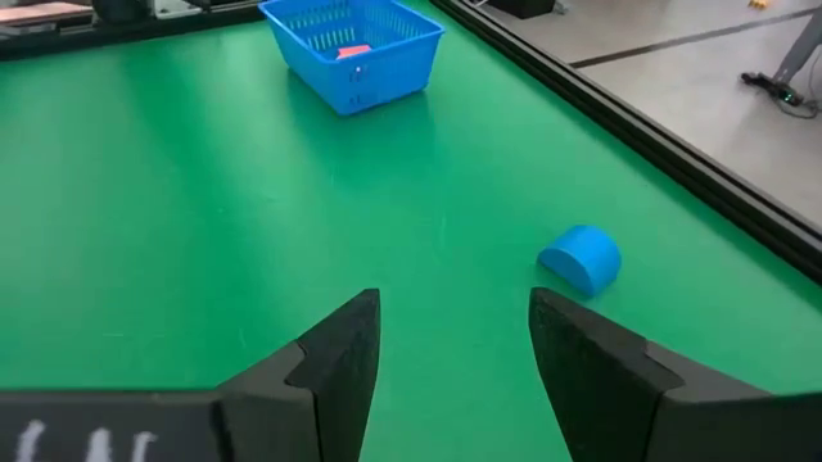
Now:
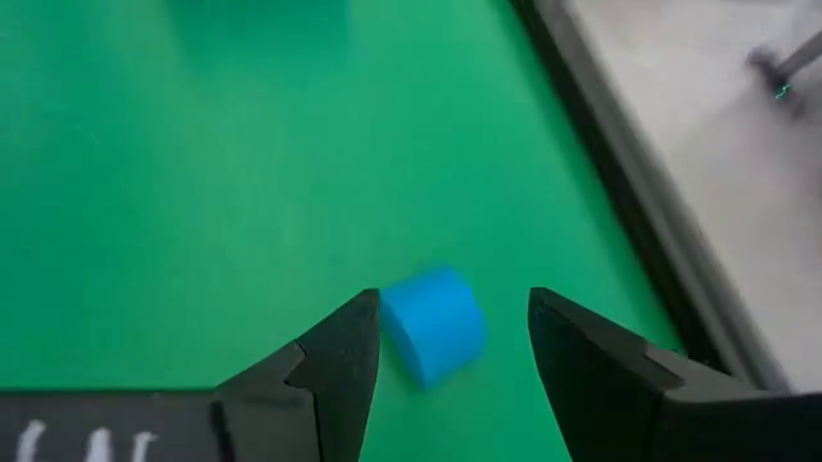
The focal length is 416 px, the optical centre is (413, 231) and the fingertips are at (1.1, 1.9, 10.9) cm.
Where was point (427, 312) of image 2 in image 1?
[583, 250]
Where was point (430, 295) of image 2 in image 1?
[580, 239]
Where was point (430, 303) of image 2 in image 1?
[582, 242]
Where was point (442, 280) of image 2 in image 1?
[582, 231]
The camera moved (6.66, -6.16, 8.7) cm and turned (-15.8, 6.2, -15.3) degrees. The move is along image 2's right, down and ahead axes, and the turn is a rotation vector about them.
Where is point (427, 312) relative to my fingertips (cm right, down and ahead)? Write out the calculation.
Match in image 1: (583, 250)
Lens distortion: small
With the camera's turn undone = (583, 250) rotated by (15.8, -6.2, 15.3) degrees = (539, 174)
Parallax in y = 174 - 312 = -138 px
Pixels from centre = 174 - 231 = -57 px
Depth = (focal length * move down - pixels from centre * move ahead) / parallax = (416 * (-6.16) - (-57) * 8.7) / (-138) = (-2562.56 - (-495.9)) / (-138) = -2066.66 / (-138) = 15.0 cm
Right of the camera = (x - centre x) * depth / focal length = (427 - 413) * 15.0 / 416 = 0.5 cm
Down from the camera = (y - centre y) * depth / focal length = (312 - 231) * 15.0 / 416 = 2.9 cm
From the fingertips = (right, down, depth) - fingertips = (0.5, 2.9, 15.0) - (1.1, 1.9, 10.9) = (-0.6, 1.0, 4.1) cm
Between the fingers? no
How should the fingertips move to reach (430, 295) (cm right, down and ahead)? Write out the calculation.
Match in image 1: (580, 239)
Lens distortion: small
With the camera's turn undone = (580, 239) rotated by (15.8, -6.2, 15.3) degrees = (540, 163)
Parallax in y = 163 - 295 = -132 px
Pixels from centre = 163 - 231 = -68 px
Depth = (focal length * move down - pixels from centre * move ahead) / parallax = (416 * (-6.16) - (-68) * 8.7) / (-132) = (-2562.56 - (-591.6)) / (-132) = -1970.96 / (-132) = 14.9 cm
Right of the camera = (x - centre x) * depth / focal length = (430 - 413) * 14.9 / 416 = 0.6 cm
Down from the camera = (y - centre y) * depth / focal length = (295 - 231) * 14.9 / 416 = 2.3 cm
From the fingertips = (right, down, depth) - fingertips = (0.6, 2.3, 14.9) - (1.1, 1.9, 10.9) = (-0.5, 0.4, 4.0) cm
Between the fingers? no
